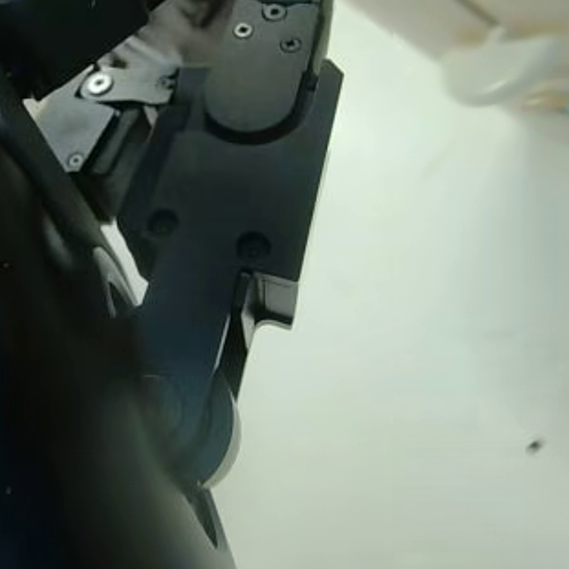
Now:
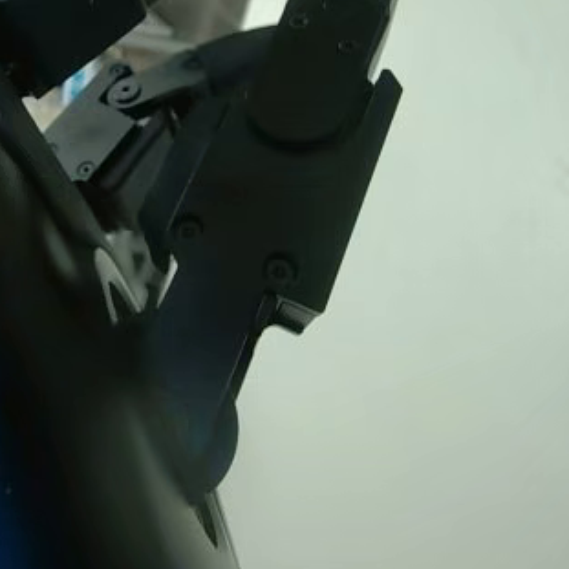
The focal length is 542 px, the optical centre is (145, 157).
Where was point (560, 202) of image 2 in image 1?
[339, 310]
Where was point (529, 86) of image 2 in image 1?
[358, 209]
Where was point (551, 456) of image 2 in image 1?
[253, 522]
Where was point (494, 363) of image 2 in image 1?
[250, 431]
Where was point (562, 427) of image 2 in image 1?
[269, 498]
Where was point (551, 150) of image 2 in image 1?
[350, 266]
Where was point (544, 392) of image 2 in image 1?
[269, 465]
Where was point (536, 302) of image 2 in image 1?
[293, 388]
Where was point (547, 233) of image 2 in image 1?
[322, 332]
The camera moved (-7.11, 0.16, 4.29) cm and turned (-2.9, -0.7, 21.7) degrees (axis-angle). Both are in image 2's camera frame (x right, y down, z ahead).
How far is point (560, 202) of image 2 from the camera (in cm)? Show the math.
Same point in image 1: (339, 310)
Lens distortion: small
With the camera's turn undone = (339, 310) rotated by (2.9, 0.7, -21.7) degrees = (382, 199)
Shift in x = 382 - 560 = -178 px
Pixels from centre = 382 - 145 = 237 px
Depth = (focal length * move right - pixels from centre * move ahead) / shift = (542 * (-7.11) - 237 * 4.29) / (-178) = (-3853.62 - 1016.73) / (-178) = -4870.35 / (-178) = 27.4 cm
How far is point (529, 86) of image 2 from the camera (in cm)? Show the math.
Same point in image 1: (358, 209)
Lens distortion: small
With the camera's turn undone = (358, 209) rotated by (2.9, 0.7, -21.7) degrees = (365, 98)
Shift in x = 365 - 529 = -164 px
Pixels from centre = 365 - 145 = 220 px
Depth = (focal length * move right - pixels from centre * move ahead) / shift = (542 * (-7.11) - 220 * 4.29) / (-164) = (-3853.62 - 943.8) / (-164) = -4797.42 / (-164) = 29.3 cm
